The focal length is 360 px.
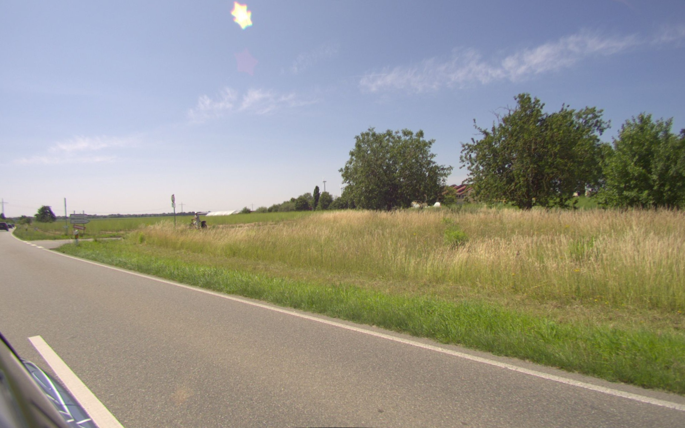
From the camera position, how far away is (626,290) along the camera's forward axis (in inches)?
248

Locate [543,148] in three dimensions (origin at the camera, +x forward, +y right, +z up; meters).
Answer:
(22.08, 12.82, 3.88)

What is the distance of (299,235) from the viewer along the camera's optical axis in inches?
604

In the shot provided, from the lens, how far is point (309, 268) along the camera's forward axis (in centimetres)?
1096

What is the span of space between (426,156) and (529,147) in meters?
10.9

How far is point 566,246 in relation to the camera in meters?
10.5

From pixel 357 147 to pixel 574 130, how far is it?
14.8 metres

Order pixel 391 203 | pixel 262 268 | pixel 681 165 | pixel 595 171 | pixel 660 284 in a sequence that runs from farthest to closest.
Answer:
pixel 391 203 > pixel 595 171 > pixel 681 165 > pixel 262 268 > pixel 660 284

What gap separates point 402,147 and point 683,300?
1032 inches

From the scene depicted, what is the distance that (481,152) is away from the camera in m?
23.3

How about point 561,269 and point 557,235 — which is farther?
point 557,235

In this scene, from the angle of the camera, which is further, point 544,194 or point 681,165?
point 544,194

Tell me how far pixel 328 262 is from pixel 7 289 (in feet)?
25.5

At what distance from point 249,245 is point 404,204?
1822cm

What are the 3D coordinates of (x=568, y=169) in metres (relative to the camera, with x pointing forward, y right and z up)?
(21.11, 13.70, 2.47)

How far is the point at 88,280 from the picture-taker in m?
8.97

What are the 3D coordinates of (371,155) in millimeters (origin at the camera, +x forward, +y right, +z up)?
(30078, 2876, 4719)

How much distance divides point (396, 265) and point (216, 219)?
37.3m

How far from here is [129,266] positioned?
37.7 feet

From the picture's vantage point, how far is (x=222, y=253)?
47.8ft

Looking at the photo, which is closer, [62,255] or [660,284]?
[660,284]

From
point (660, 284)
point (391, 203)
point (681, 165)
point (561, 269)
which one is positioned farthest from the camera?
point (391, 203)

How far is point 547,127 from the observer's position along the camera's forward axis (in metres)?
19.6
